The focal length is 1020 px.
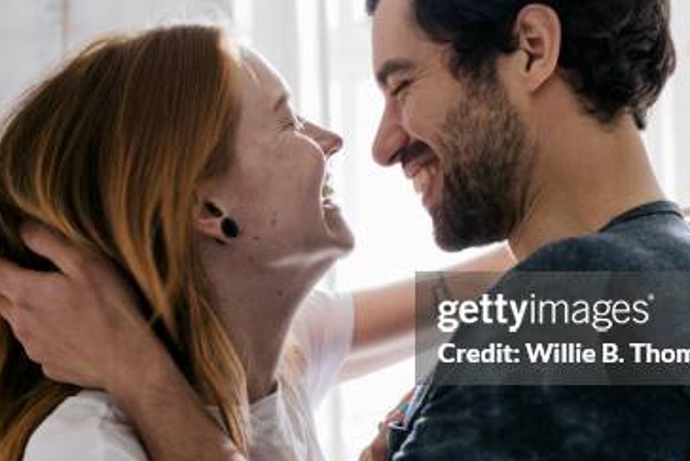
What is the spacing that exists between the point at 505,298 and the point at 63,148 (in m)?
0.45

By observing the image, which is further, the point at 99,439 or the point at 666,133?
the point at 666,133

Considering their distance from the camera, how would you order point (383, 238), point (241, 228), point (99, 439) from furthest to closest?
point (383, 238) > point (241, 228) > point (99, 439)

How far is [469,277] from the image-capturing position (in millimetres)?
1519

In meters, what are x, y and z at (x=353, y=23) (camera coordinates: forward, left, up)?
(3.40, -0.03, 0.69)

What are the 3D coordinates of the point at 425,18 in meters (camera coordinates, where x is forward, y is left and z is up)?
(1.02, -0.08, 0.21)

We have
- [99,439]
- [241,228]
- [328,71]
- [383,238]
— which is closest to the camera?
[99,439]

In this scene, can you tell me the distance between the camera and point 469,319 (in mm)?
895

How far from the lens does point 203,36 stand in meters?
1.06

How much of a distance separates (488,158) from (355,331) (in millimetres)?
569

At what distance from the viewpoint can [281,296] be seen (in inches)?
45.4

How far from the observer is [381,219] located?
3.40 m

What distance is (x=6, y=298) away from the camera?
1.02 metres

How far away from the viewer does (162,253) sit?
102 cm

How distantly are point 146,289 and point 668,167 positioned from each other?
2335 mm

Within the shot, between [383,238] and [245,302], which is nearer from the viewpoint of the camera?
[245,302]

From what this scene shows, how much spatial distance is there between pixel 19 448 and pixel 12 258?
19 centimetres

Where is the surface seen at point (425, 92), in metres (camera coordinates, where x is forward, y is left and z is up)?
(1.03, -0.08, 0.14)

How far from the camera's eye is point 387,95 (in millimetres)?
1081

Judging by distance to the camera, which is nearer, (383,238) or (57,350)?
(57,350)

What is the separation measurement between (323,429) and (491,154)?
1.69 metres

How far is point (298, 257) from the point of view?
1.13 meters

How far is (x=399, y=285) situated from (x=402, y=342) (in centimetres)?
9
